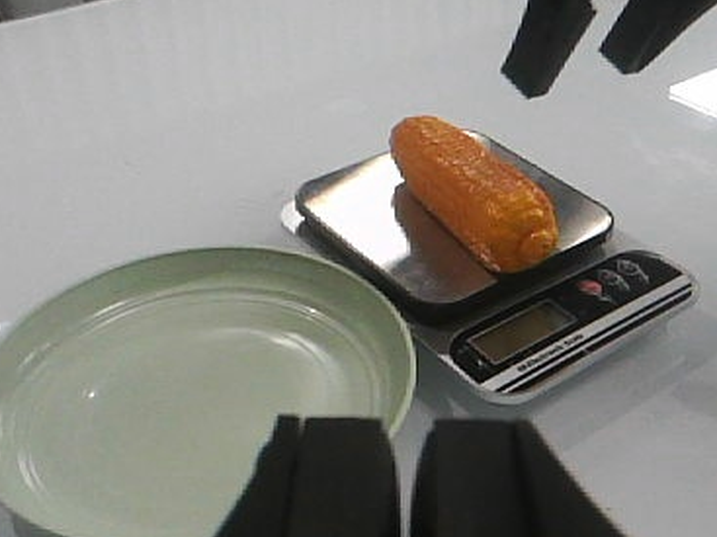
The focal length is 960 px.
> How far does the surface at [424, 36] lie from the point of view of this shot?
about 83.2 centimeters
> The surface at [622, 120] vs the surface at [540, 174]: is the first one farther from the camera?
yep
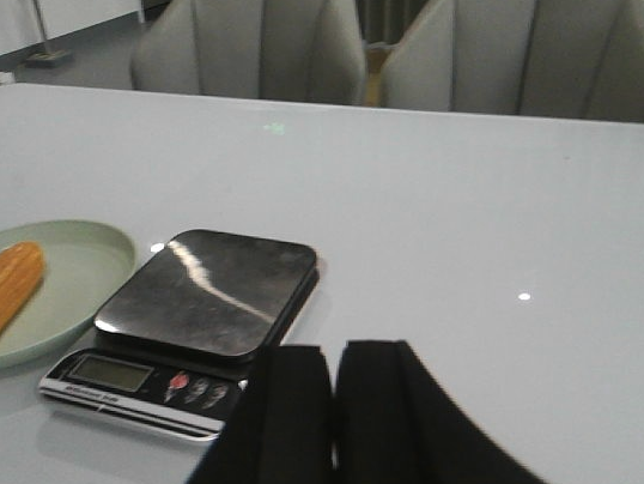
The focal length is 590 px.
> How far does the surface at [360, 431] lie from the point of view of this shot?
about 8.3 centimeters
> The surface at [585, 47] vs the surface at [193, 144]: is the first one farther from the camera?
yep
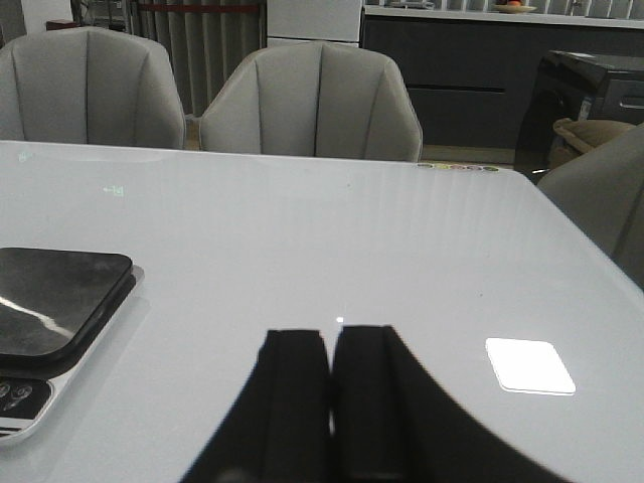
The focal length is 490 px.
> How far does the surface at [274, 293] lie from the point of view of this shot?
about 48.3 centimeters
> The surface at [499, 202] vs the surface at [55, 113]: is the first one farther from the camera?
nope
